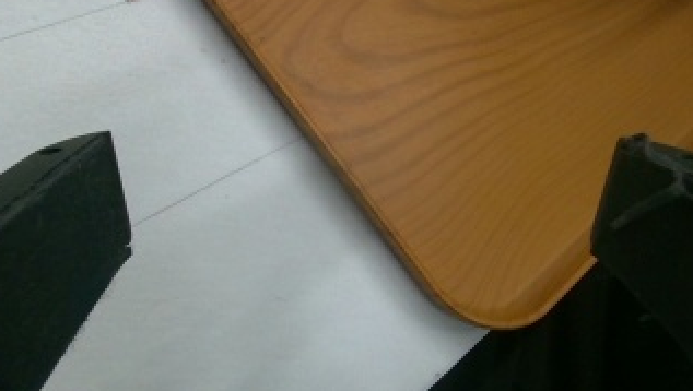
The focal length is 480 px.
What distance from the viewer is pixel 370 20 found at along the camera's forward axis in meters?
0.231

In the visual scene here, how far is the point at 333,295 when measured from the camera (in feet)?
0.572

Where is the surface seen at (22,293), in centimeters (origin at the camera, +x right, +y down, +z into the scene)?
(-4.3, 1.3, 6.1)

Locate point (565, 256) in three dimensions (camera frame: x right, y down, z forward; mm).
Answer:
(93, 26, 206)

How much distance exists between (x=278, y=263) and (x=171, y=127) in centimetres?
6.8

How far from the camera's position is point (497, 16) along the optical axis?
0.849 feet

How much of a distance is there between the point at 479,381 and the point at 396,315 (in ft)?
0.138

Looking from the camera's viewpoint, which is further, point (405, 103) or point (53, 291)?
point (405, 103)

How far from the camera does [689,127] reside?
268mm

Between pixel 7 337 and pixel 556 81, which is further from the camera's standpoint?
pixel 556 81

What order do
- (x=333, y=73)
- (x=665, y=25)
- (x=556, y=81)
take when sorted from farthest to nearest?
(x=665, y=25)
(x=556, y=81)
(x=333, y=73)

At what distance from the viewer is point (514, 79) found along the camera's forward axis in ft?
0.798

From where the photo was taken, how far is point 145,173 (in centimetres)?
17.1

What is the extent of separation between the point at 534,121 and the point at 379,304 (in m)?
0.125

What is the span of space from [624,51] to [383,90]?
161 mm

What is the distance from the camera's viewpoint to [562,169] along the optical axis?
22.9 centimetres

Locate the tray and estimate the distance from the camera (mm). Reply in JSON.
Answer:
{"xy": [475, 97], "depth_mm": 231}

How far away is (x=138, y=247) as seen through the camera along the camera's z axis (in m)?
0.160
